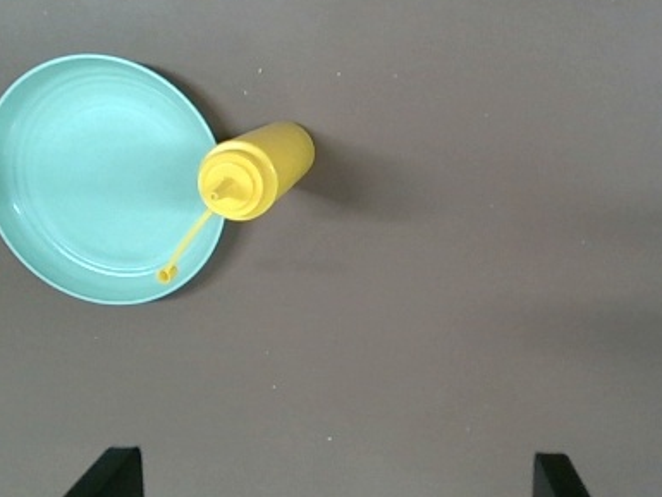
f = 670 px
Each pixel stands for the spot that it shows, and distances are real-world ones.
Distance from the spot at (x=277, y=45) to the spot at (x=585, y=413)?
0.391 m
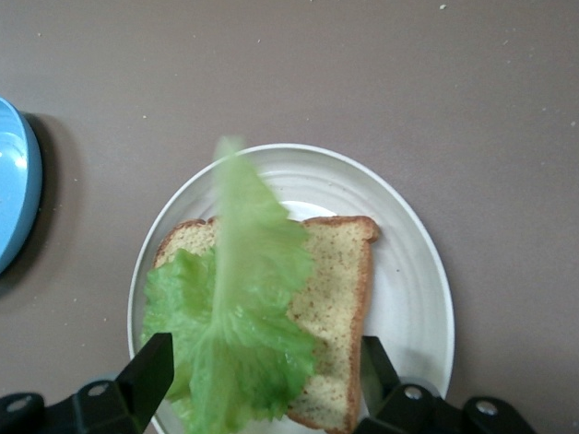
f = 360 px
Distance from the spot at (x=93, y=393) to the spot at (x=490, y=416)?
0.113 m
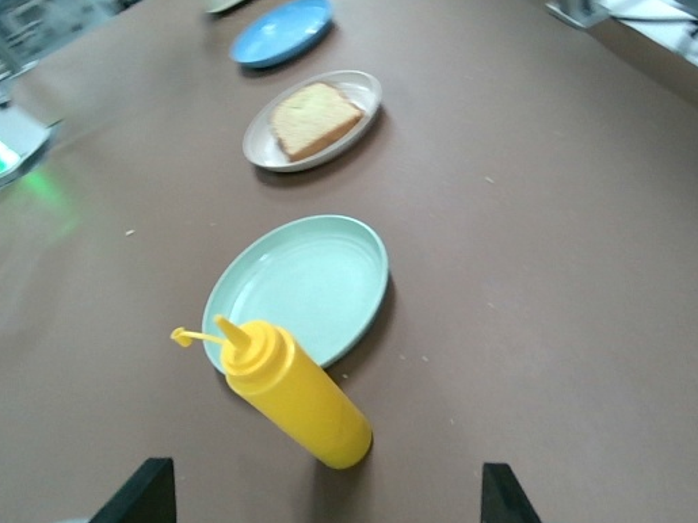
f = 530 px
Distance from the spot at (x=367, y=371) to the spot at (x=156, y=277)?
0.345 m
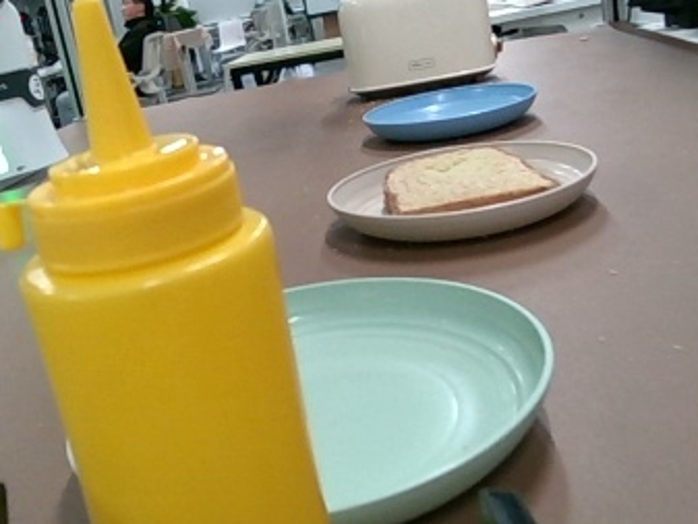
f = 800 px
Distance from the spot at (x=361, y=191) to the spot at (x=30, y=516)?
0.387 m
